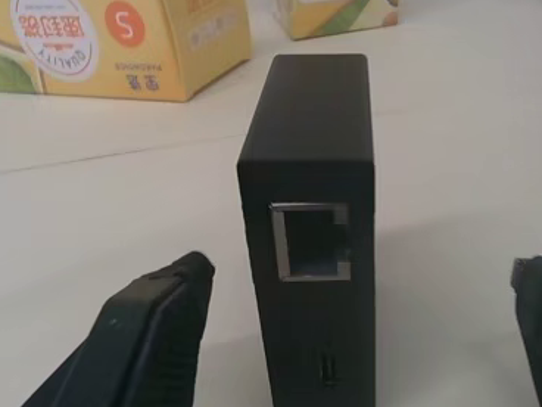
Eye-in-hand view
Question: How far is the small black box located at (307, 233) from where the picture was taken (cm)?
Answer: 8.7

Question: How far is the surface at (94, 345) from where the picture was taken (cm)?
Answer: 6.9

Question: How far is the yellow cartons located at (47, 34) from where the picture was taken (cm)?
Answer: 28.3

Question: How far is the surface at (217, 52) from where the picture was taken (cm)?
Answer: 28.5

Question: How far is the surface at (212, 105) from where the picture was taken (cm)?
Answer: 26.8

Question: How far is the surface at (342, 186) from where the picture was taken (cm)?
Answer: 8.6

